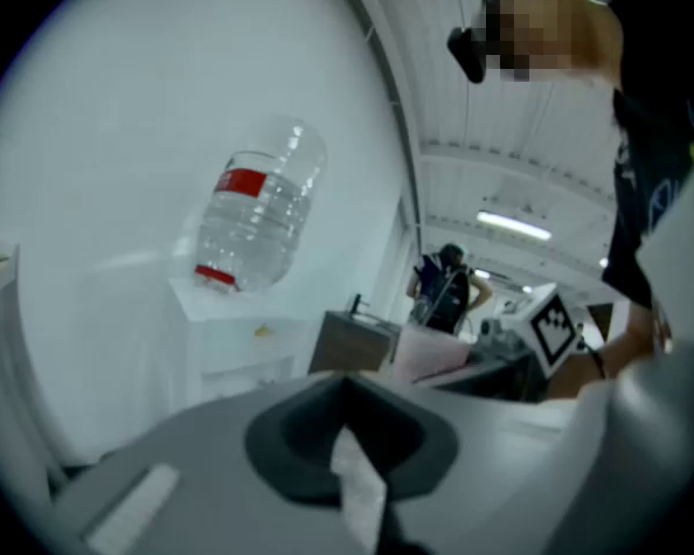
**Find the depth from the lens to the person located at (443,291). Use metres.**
around 0.92 m

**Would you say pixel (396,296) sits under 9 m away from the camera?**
yep

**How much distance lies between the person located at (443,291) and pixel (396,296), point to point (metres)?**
around 2.75 m

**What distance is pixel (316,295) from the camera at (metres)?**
around 1.06 m

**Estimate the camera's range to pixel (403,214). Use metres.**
around 3.13 m

